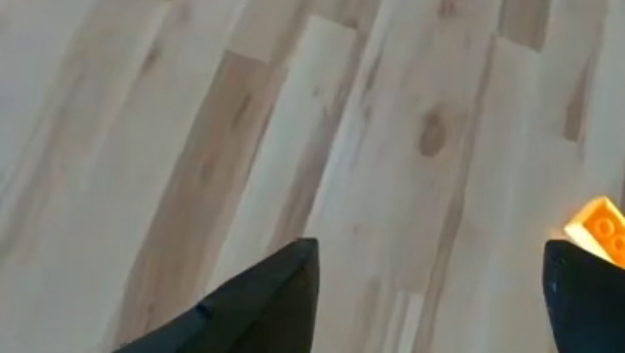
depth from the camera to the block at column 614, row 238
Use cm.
35.0 cm
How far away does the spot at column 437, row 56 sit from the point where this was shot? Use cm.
38.3 cm
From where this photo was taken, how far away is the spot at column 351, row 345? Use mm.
328 mm
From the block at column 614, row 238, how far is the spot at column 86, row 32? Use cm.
37.9 cm
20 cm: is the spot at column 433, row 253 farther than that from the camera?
Yes
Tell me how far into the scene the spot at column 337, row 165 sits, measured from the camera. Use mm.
354 mm
